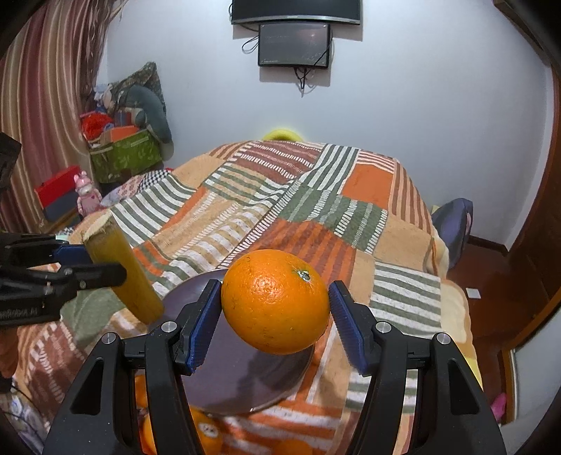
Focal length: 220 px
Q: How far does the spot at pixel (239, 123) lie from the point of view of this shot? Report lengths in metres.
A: 1.264 meters
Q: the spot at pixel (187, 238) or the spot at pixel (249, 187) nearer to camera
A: the spot at pixel (187, 238)
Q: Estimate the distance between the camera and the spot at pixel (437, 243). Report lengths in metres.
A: 0.381 meters
